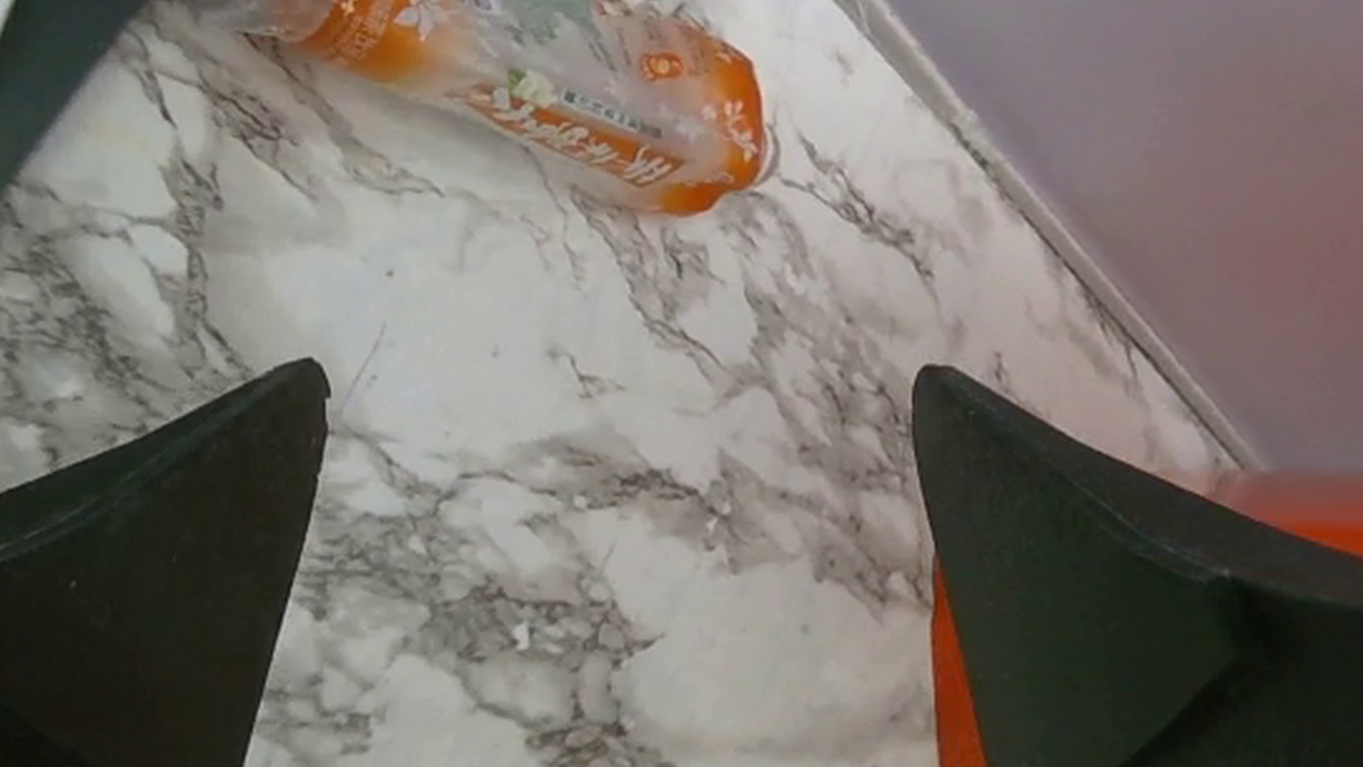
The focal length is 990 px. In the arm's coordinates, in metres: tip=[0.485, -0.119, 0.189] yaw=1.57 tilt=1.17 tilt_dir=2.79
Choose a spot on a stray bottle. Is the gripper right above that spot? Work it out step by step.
Stray bottle: at (640, 101)
Spot straight below the gripper: (260, 409)
Offset right in the picture ≈ 0.092 m
Offset up in the picture ≈ 0.096 m
Picture right, in the arm's axes = (cos(yaw), sin(yaw)) = (cos(1.57), sin(1.57)) = (0.001, 1.000)
Picture up, in the arm's axes = (-sin(yaw), cos(yaw)) = (-1.000, 0.001)
Move = offset right · picture right + offset up · picture up = 0.092 · (0.001, 1.000) + 0.096 · (-1.000, 0.001) = (-0.096, 0.092) m
Goal = tip + move = (0.485, -0.119) + (-0.096, 0.092) = (0.389, -0.027) m
Length of the move = √((-0.096)² + 0.092²) = 0.133 m
Lined up (within 0.02 m)? 0.133 ≥ 0.02, so no
